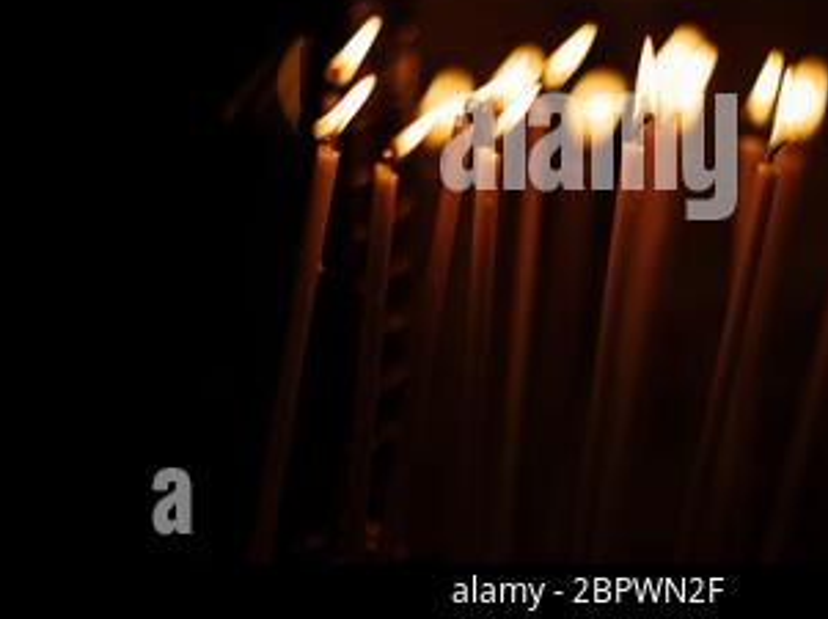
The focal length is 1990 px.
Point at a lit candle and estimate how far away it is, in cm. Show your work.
Location: (645, 257)
Opposite edges: (595, 554), (683, 31)
Size in the image = √((683 − 595)² + (554 − 31)²) = 530 px
True size ≈ 17.0 cm
Depth = focal length × true size ÷ size in the image = 1990 × 17.0 ÷ 530 = 63.8 cm
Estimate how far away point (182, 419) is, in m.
0.656
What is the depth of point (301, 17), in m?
0.660
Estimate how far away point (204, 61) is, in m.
0.661
